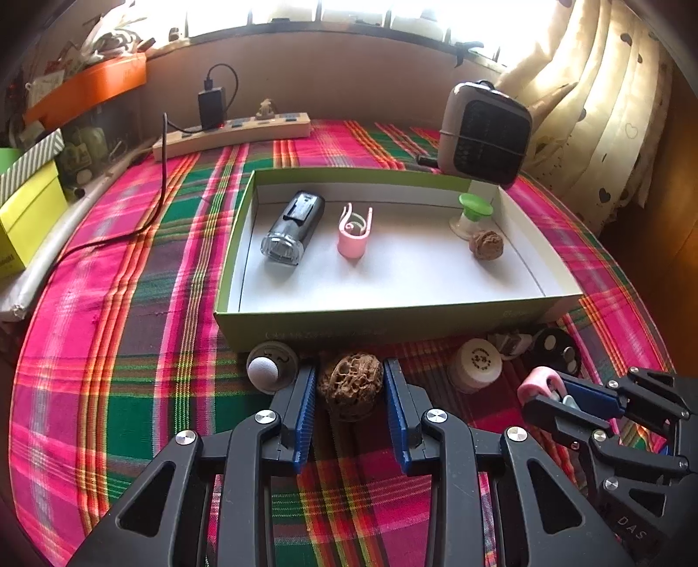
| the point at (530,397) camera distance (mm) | 114 |
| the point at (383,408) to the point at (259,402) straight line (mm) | 62 |
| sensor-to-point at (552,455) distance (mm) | 106 |
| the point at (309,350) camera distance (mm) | 138 |
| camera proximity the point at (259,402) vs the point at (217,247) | point at (259,402) |
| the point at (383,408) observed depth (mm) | 125 |
